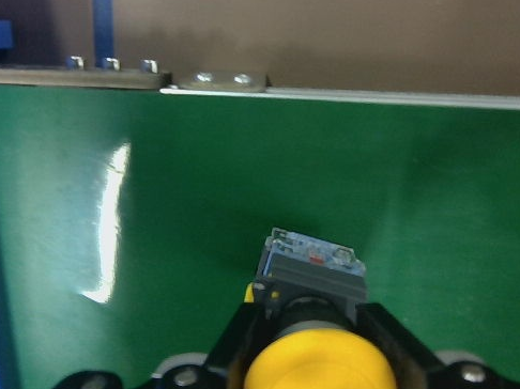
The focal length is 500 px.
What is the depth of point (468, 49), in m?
0.25
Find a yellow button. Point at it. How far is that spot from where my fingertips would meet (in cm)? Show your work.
Where the fingertips would meet: at (308, 328), depth ≈ 16.0 cm
Yellow button: at (318, 367), depth ≈ 11.3 cm
Ahead = object depth − fingertip depth = 11.3 − 16.0 = -4.7 cm
Right of the fingertips ≈ -0.1 cm
Down from the fingertips ≈ -0.8 cm
Distance = √(ahead² + right² + down²) = √((-4.7)² + (-0.1)² + (-0.8)²) = 4.8 cm
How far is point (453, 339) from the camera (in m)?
0.13
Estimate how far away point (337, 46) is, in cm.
25.3
